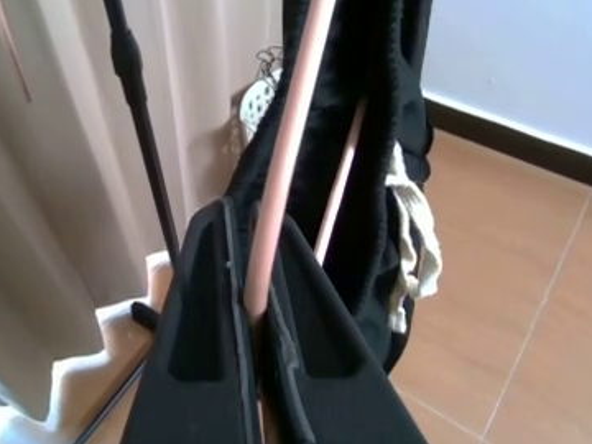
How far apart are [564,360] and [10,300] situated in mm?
1172

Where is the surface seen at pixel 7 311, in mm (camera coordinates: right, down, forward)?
(-553, 172, 946)

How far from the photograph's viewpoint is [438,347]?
1269 millimetres

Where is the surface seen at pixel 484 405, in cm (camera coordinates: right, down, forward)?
(38.7, 38.6, 119.0)

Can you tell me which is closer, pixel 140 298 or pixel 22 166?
pixel 22 166

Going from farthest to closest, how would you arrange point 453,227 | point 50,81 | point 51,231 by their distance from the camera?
point 453,227 → point 51,231 → point 50,81

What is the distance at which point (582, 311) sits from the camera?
1.34m

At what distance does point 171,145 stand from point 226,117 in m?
0.22

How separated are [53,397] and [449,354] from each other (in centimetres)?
90.7

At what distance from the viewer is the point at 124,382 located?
1.17 metres

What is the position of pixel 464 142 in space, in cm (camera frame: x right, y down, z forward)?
(48.5, -23.5, 169.9)

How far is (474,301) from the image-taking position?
135.0cm

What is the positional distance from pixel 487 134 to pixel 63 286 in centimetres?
123.7

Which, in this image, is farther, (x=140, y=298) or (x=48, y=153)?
(x=140, y=298)

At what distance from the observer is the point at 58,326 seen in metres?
1.05

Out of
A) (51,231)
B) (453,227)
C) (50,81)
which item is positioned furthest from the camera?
(453,227)

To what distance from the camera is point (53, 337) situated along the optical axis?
42.48 inches

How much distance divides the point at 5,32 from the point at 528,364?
120.3 cm

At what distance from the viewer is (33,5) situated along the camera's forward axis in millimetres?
667

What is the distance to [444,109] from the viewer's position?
165.6 cm

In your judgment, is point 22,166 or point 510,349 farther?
point 510,349

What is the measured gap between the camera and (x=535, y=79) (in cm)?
149.4

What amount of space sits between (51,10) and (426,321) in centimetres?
102.5
